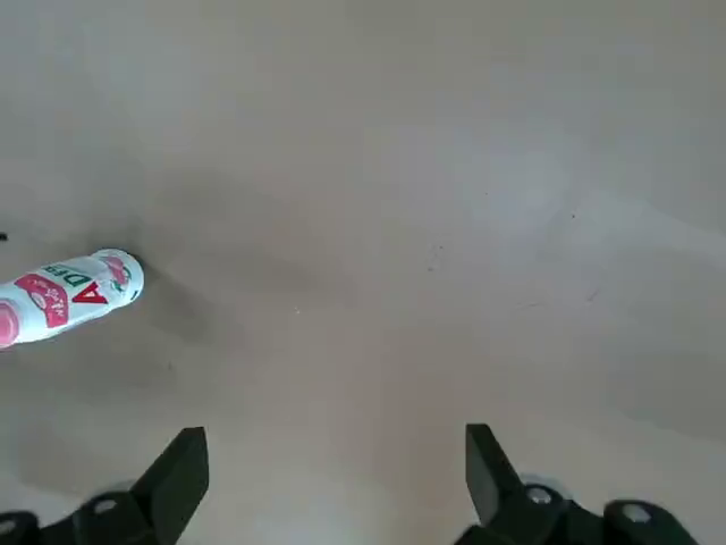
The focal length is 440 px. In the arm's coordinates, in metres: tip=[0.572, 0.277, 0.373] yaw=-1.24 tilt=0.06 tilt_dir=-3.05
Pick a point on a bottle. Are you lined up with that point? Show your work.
Bottle: at (72, 295)
Where the gripper would land: (362, 266)
Offset right in the picture: about -0.255 m
Offset up in the picture: about -0.003 m
Picture right, in the arm's axes = (cos(yaw), sin(yaw)) = (cos(-1.24), sin(-1.24)) = (0.325, -0.946)
Picture up, in the arm's axes = (-sin(yaw), cos(yaw)) = (0.946, 0.325)
Move = offset right * picture right + offset up * picture up = -0.255 * (0.325, -0.946) + (-0.003) * (0.946, 0.325) = (-0.086, 0.240) m
New position = tip + move = (0.572, 0.277) + (-0.086, 0.240) = (0.486, 0.517) m
Length of the move = sqrt((-0.086)^2 + 0.240^2) = 0.255 m
Lined up (within 0.02 m)? 0.255 >= 0.02, so no
